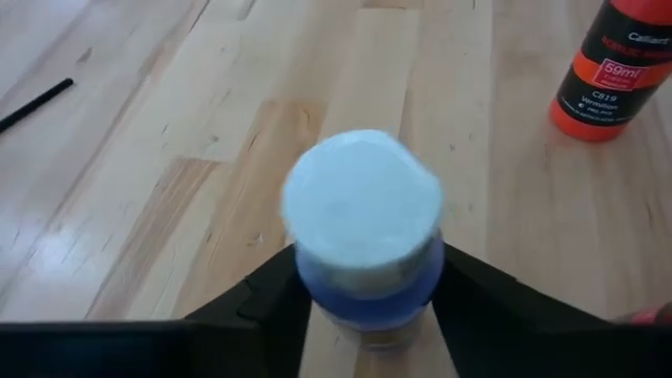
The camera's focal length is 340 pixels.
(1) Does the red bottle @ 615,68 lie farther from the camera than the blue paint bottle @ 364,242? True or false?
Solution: true
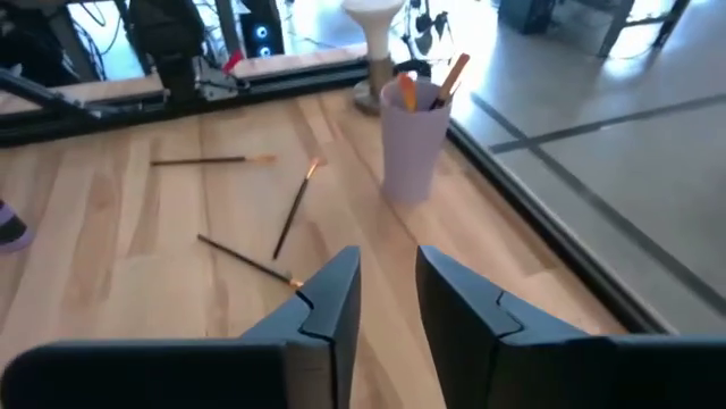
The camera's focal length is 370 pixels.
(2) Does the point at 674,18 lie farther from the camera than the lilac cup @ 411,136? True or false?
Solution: true
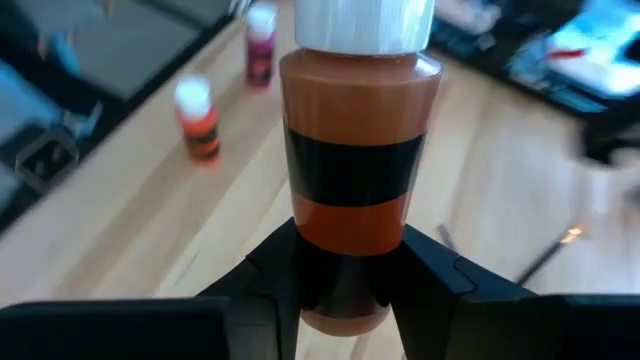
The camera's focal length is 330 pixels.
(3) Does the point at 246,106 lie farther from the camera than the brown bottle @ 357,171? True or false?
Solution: true
